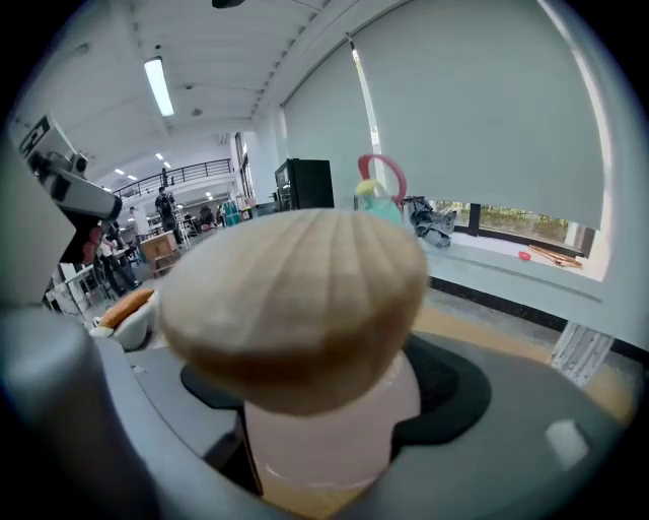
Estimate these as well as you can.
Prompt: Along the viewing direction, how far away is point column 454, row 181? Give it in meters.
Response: 0.835 m

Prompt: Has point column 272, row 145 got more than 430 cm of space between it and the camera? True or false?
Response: false

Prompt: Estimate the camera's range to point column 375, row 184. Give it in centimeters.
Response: 17.8 cm

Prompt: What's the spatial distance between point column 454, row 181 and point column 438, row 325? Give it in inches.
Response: 44.4 in

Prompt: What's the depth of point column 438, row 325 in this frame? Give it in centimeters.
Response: 26.2 cm

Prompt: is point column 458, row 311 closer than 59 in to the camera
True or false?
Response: true

